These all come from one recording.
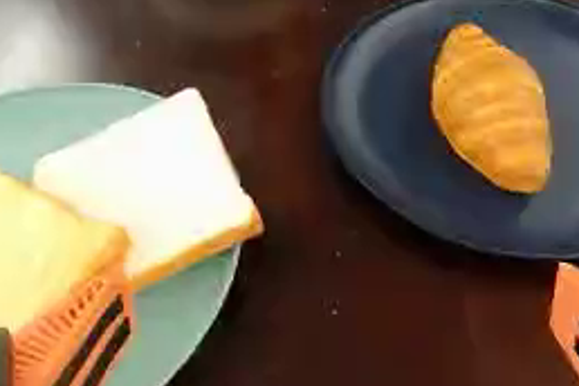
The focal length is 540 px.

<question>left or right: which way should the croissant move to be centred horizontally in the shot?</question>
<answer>Left.</answer>
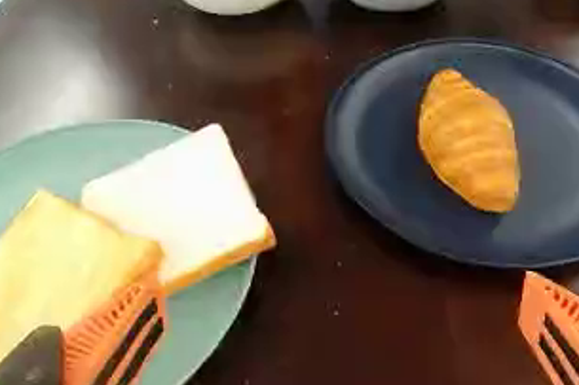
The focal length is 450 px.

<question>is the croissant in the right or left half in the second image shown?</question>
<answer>Right.</answer>
